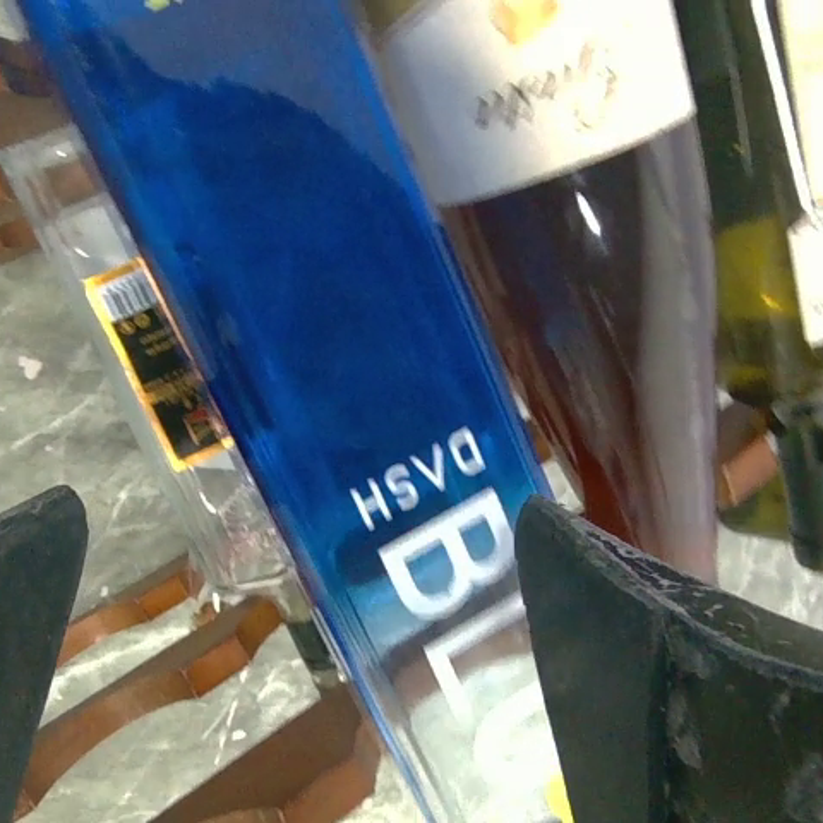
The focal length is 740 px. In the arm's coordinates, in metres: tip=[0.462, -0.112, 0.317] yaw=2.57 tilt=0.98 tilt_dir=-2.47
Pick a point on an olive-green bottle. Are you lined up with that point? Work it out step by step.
Olive-green bottle: pixel (787, 59)
Spot straight below the gripper: (294, 501)
Offset right in the image: about 0.152 m
Offset up in the image: about 0.125 m
Image right, in the arm's axes = (cos(yaw), sin(yaw)) = (cos(2.57), sin(2.57)) = (-0.841, 0.541)
Image up, in the arm's axes = (-sin(yaw), cos(yaw)) = (-0.541, -0.841)
Move = offset right * image right + offset up * image up = 0.152 * (-0.841, 0.541) + 0.125 * (-0.541, -0.841) = (-0.195, -0.023) m
Goal = tip + move = (0.462, -0.112) + (-0.195, -0.023) = (0.267, -0.135) m
Distance to move = sqrt((-0.195)^2 + (-0.023)^2) = 0.196 m
Lined up (within 0.02 m)? 0.196 >= 0.02, so no
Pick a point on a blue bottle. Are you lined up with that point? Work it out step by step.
Blue bottle: pixel (222, 95)
Spot straight below the gripper: (294, 501)
Offset right in the image: about -0.019 m
Offset up in the image: about 0.077 m
Image right, in the arm's axes = (cos(yaw), sin(yaw)) = (cos(2.57), sin(2.57)) = (-0.841, 0.541)
Image up, in the arm's axes = (-sin(yaw), cos(yaw)) = (-0.541, -0.841)
Move = offset right * image right + offset up * image up = -0.019 * (-0.841, 0.541) + 0.077 * (-0.541, -0.841) = (-0.026, -0.075) m
Goal = tip + move = (0.462, -0.112) + (-0.026, -0.075) = (0.436, -0.187) m
Distance to move = sqrt((-0.026)^2 + (-0.075)^2) = 0.079 m
Lined up (within 0.02 m)? 0.079 >= 0.02, so no
